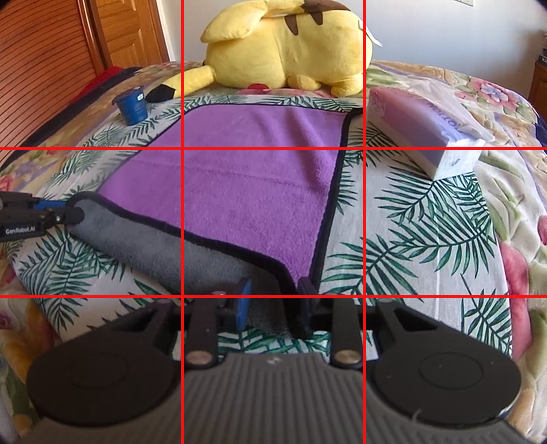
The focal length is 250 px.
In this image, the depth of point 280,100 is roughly 15.8 inches.
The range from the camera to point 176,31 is 52.5 inches.
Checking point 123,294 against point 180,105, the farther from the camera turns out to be point 180,105.
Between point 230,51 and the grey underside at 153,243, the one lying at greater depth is point 230,51.
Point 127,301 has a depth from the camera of 6.9 inches.
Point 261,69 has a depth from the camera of 18.2 inches.
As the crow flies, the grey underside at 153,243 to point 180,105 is 14.5 inches.
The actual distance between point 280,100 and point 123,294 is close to 14.9 inches.
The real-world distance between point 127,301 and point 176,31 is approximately 77.1 inches.
